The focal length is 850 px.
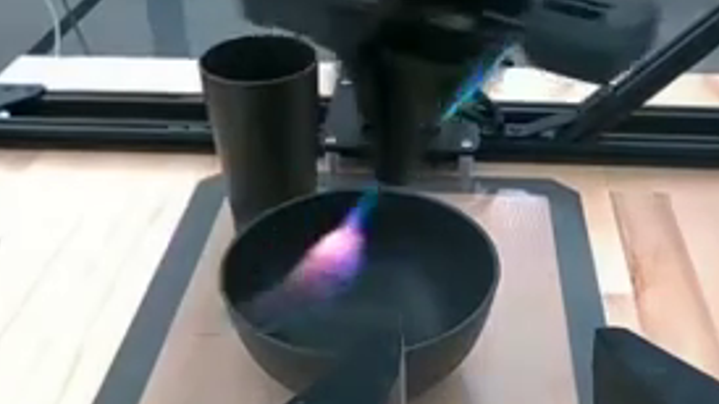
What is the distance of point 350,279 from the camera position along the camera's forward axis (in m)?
0.522

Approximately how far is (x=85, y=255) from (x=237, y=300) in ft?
0.643

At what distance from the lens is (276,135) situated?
545mm

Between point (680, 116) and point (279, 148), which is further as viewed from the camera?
point (680, 116)

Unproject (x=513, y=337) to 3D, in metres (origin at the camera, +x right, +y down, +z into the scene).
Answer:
(0.095, 0.083, 0.515)

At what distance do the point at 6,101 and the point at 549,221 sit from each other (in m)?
0.480

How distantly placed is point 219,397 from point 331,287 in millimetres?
92

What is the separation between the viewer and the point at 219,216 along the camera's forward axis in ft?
2.099

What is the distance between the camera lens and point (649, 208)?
628 millimetres

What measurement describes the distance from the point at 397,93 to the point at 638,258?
31.7 cm

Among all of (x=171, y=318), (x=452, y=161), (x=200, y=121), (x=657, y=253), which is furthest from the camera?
(x=200, y=121)

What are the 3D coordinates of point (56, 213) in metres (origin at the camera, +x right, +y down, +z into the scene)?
(-0.223, 0.009, 0.651)

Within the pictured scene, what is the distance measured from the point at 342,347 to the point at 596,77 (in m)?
0.268

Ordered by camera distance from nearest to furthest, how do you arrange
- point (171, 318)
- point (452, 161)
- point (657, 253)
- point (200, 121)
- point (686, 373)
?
point (686, 373), point (171, 318), point (657, 253), point (452, 161), point (200, 121)

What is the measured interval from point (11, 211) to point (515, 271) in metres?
0.375

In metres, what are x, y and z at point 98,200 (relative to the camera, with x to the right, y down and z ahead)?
(-0.196, 0.000, 0.663)

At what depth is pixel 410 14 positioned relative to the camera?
11.86 inches

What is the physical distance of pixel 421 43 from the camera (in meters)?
0.309

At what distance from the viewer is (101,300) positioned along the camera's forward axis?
1.840ft

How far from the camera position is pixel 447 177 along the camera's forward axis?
0.673m

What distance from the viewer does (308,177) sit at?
0.584m

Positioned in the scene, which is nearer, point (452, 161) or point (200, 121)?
point (452, 161)

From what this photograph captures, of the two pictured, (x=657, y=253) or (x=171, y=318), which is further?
(x=657, y=253)
